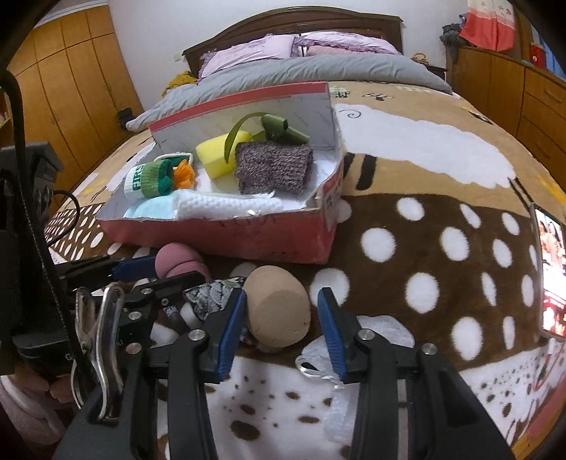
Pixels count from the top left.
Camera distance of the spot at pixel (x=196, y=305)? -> It's 12.1 centimetres away.
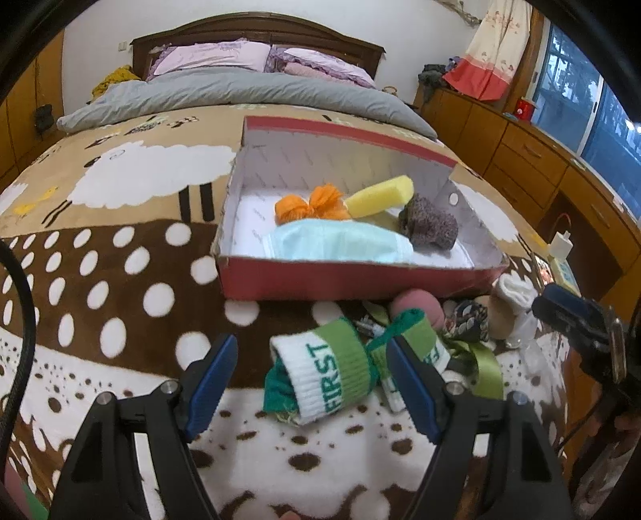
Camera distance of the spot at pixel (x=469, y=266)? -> It's 25.7 centimetres away.
